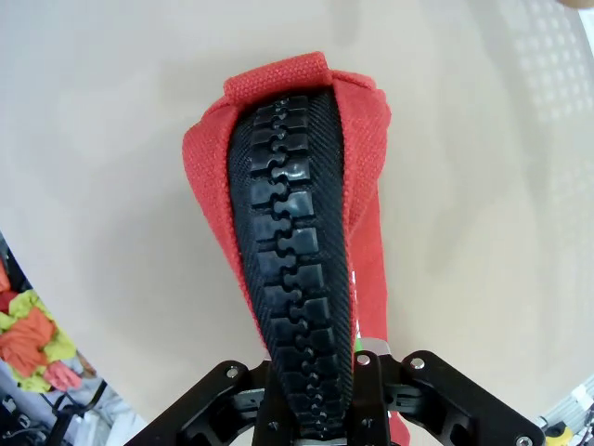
From where this photo was taken, how far away is point (x=338, y=187)?
1. 0.049 m
2. 0.075 m
2
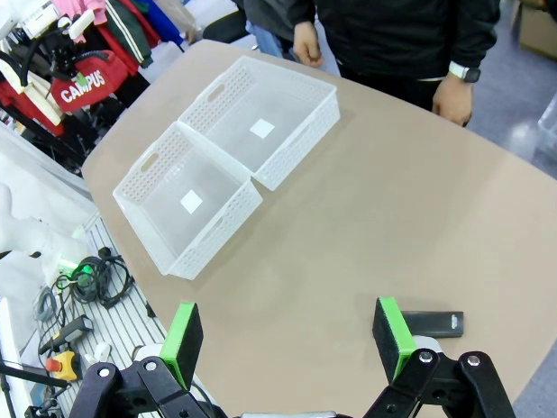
From where this photo was taken, how far away is point (x=278, y=388)?
1. 0.951 m
2. 1.438 m
3. 0.416 m
4. 0.629 m
3
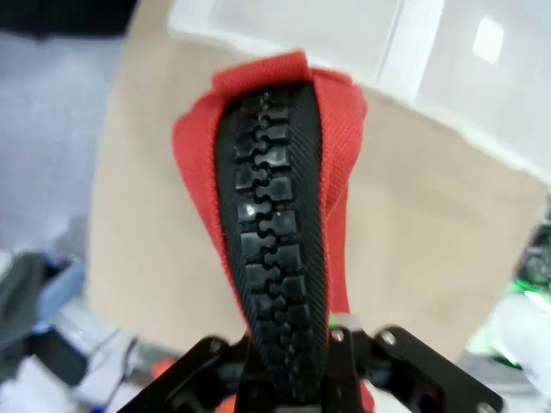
From where this photo was taken, how far away is point (x=301, y=82)?
1. 0.087 m
2. 0.165 m
1
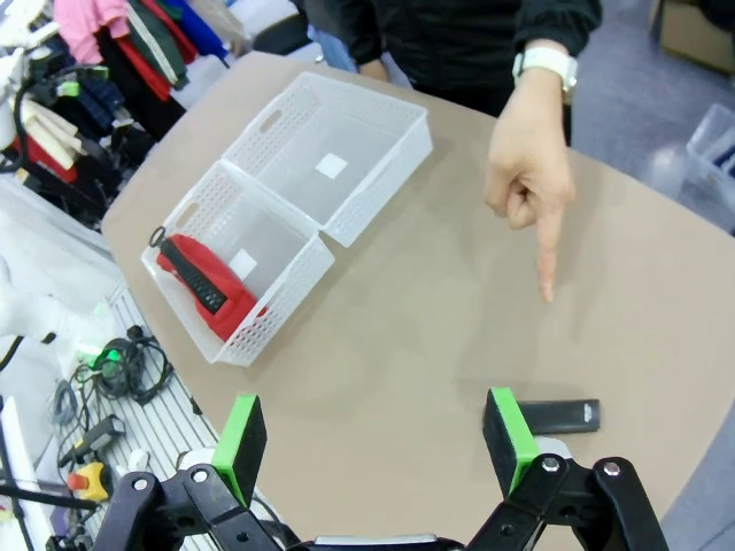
From where this photo was taken, how far away is point (x=664, y=302)?
1. 0.200 m
2. 0.374 m
2
